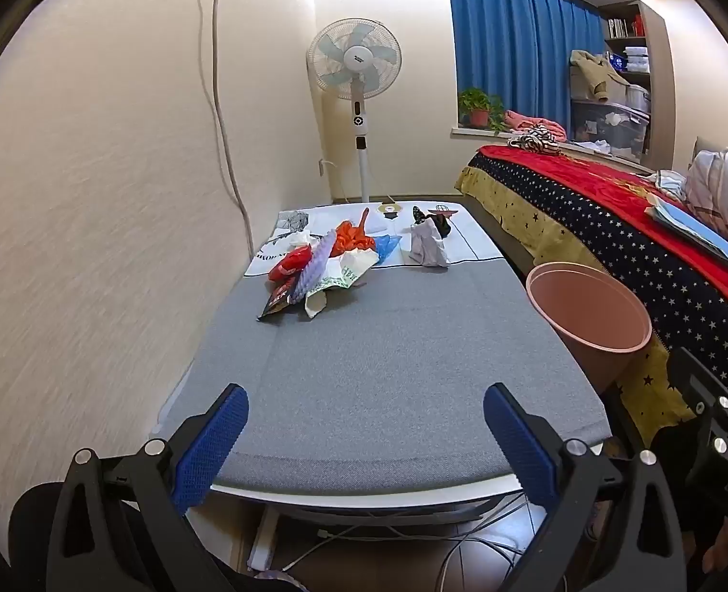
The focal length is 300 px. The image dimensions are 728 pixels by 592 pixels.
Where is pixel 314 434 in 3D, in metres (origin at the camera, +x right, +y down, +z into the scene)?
(-0.045, 0.126, 0.247)

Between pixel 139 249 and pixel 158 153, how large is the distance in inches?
4.80

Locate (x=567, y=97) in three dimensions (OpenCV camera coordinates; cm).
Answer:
(179.1, -177.7, 169.5)

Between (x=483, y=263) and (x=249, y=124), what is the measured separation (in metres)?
0.551

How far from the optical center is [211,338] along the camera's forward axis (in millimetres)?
368

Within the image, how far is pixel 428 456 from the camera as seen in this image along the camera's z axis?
220 millimetres

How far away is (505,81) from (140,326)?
107.52 inches

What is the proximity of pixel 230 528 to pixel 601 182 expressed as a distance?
108.9 cm

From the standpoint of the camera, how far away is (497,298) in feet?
1.321

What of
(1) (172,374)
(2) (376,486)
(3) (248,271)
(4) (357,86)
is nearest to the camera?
(2) (376,486)

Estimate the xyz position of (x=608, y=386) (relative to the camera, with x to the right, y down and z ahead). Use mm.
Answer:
(402, 146, 346)

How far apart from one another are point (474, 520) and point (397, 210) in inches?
27.59

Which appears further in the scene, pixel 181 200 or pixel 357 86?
pixel 357 86

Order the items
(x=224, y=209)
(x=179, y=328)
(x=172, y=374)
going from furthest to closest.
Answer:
1. (x=224, y=209)
2. (x=179, y=328)
3. (x=172, y=374)

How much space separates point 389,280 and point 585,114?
8.811 ft

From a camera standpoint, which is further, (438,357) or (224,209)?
(224,209)

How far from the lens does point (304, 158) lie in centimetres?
104.3

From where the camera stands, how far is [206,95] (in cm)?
33.9

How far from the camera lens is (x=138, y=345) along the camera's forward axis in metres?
0.238

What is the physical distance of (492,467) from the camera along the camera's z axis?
0.202 meters

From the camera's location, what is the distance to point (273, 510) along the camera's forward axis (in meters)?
0.390

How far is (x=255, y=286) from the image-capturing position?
47.4 centimetres
